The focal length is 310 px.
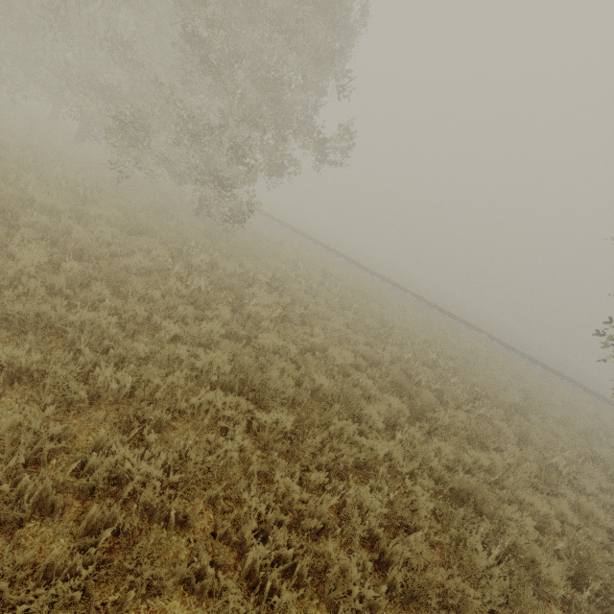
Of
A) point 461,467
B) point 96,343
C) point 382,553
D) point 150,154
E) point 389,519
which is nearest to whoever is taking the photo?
point 382,553

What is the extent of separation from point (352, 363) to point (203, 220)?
452 inches

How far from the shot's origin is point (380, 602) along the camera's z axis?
3.27 metres

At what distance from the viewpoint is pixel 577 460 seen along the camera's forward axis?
988cm

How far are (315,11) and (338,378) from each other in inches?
470

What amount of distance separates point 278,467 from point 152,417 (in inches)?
70.8

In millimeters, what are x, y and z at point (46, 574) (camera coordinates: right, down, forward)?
(-2070, 2123, 2439)

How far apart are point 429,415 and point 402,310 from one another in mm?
12362

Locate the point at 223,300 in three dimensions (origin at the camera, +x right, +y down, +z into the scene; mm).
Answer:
(-2145, -159, 7844)

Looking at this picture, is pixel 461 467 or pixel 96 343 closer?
pixel 96 343

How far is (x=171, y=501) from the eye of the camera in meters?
3.52

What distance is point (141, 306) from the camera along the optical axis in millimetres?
5836

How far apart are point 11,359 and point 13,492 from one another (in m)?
1.73

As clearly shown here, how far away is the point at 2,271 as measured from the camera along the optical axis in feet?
16.7

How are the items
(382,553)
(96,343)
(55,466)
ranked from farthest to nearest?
(96,343) → (382,553) → (55,466)

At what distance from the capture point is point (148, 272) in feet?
26.0

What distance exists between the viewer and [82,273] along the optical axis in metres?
6.50

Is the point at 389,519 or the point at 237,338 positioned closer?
the point at 389,519

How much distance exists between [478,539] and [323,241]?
3082cm

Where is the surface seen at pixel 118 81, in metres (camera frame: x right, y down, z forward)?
(-7.48, -8.97, 12.19)

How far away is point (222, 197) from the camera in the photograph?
1305 centimetres

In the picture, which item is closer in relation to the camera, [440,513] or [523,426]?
[440,513]
